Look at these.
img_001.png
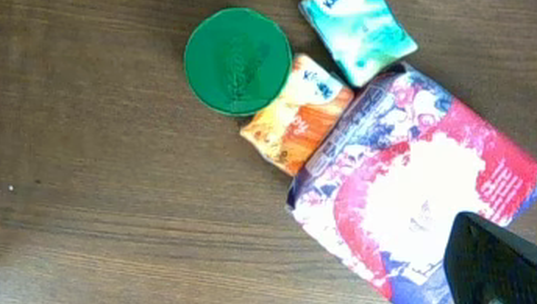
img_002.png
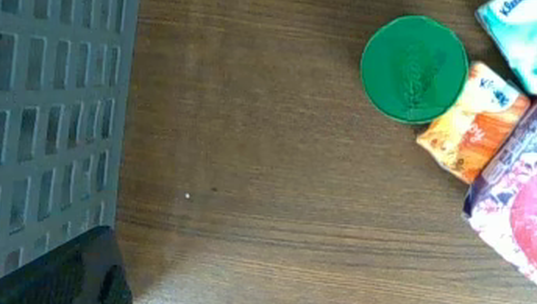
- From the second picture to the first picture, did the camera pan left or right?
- Right.
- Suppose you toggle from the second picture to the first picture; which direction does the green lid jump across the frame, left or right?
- Left.
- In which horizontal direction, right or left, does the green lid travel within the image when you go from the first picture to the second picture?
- Right.
